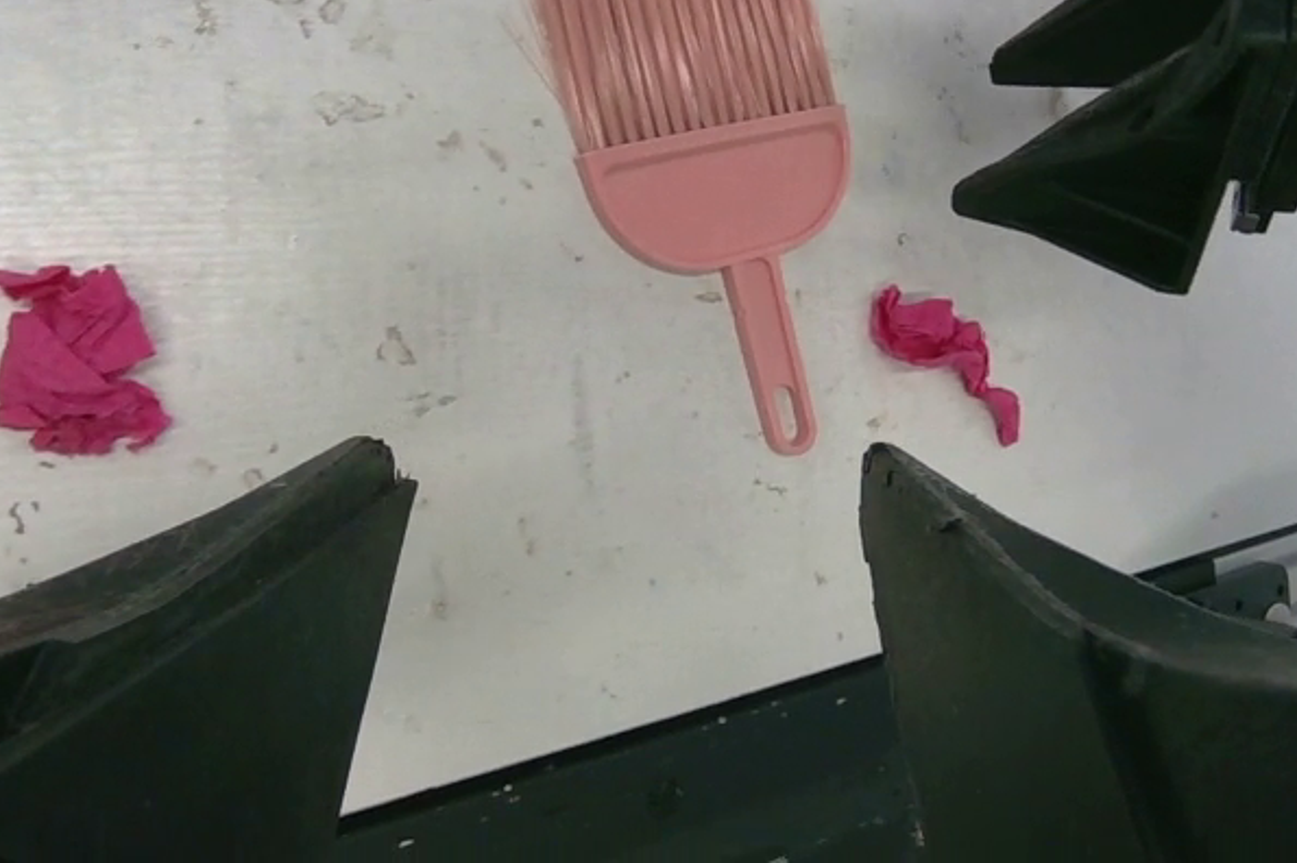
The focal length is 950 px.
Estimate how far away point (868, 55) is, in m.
0.410
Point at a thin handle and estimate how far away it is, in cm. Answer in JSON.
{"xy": [755, 280], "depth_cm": 37.7}
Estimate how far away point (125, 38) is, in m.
0.277
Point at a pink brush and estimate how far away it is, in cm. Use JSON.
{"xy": [685, 46], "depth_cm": 36.4}
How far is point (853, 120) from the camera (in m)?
0.405
